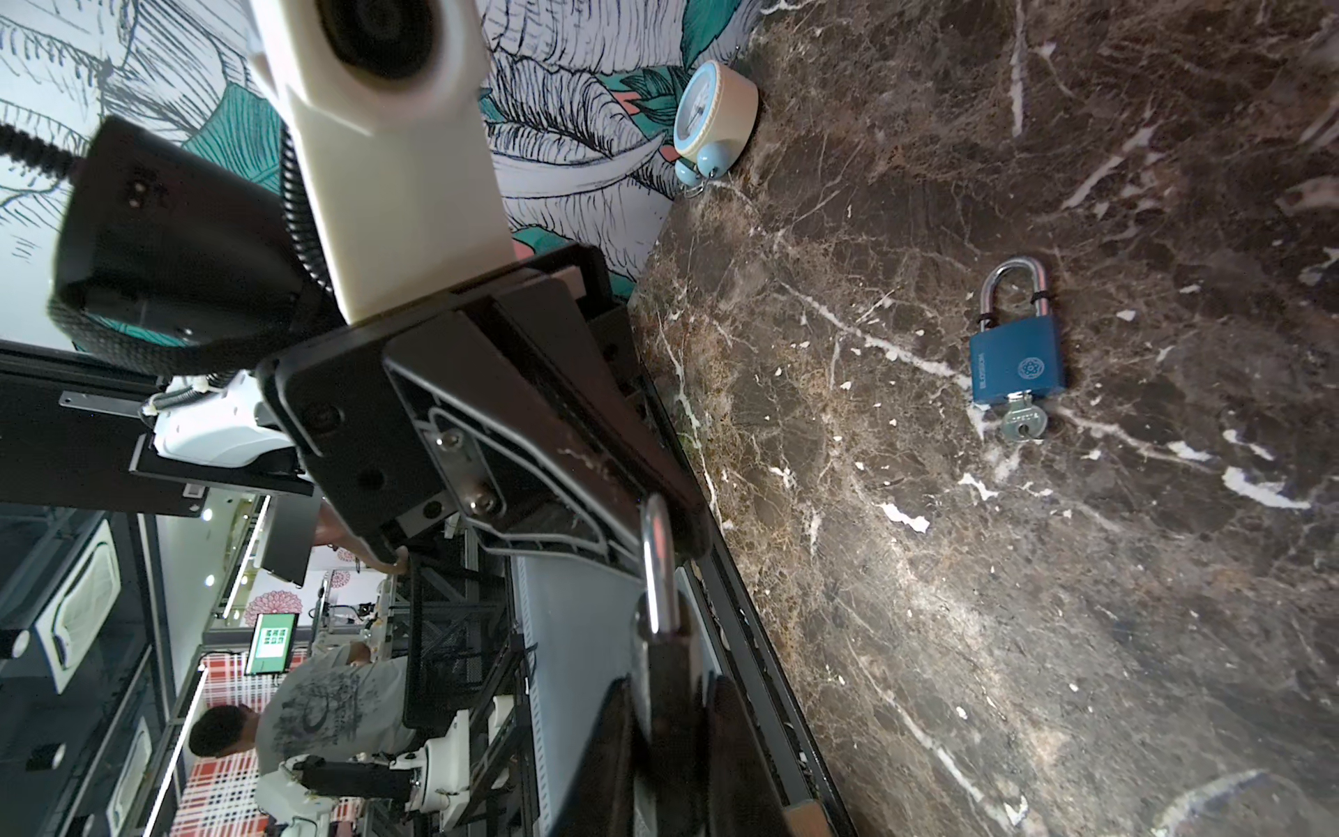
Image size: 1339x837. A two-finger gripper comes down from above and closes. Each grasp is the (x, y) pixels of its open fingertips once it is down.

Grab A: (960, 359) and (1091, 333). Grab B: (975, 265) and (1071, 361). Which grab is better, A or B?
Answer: A

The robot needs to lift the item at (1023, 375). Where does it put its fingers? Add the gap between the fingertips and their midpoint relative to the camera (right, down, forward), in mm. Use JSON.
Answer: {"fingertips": [[958, 359], [1094, 331]], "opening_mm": 59, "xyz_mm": [182, -42, 240]}

